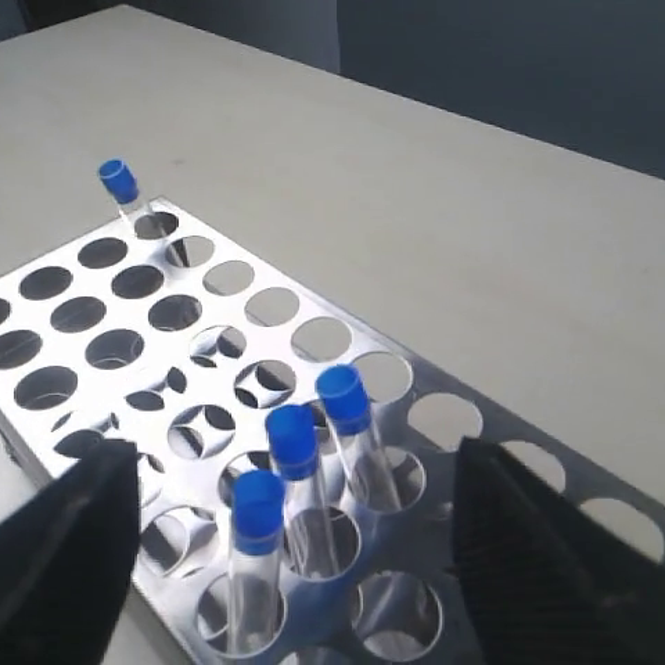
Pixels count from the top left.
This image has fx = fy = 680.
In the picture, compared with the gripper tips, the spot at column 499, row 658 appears lower.
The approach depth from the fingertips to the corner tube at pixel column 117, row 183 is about 0.170 m.
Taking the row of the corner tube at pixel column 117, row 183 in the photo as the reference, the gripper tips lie below it.
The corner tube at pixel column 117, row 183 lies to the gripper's left.
